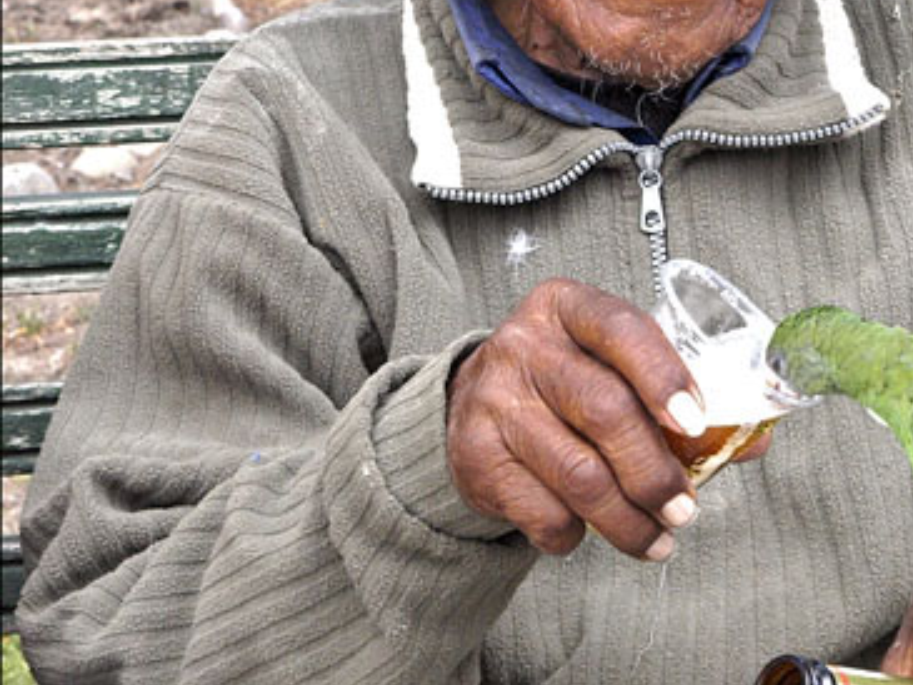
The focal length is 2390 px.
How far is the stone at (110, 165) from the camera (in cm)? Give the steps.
Edges: (69, 169), (152, 164)
True span ~ 19.2 cm
Span in pixels = sqrt((152 - 69)**2 + (169 - 164)**2) = 83 px
Depth = focal length * true span / span in pixels = 2390 * 19.2 / 83 = 552.9 cm
